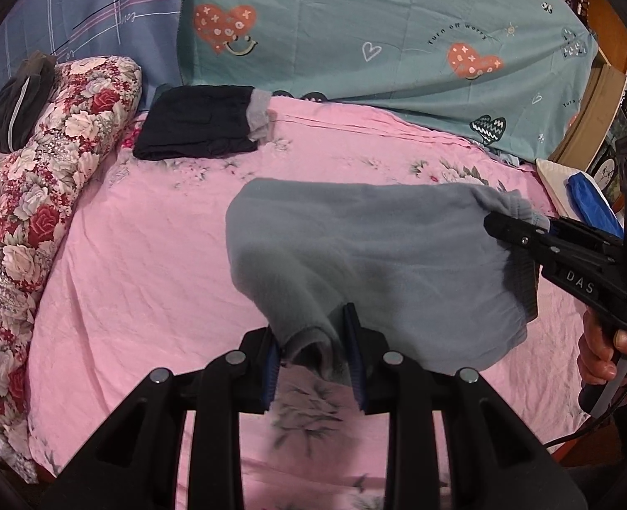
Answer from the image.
the camera and the surface at (x=129, y=390) less than 44 cm apart? True or false?
true

Find a teal heart-print quilt. Give the pixel, then the depth in centimetres.
(x=396, y=52), 42 cm

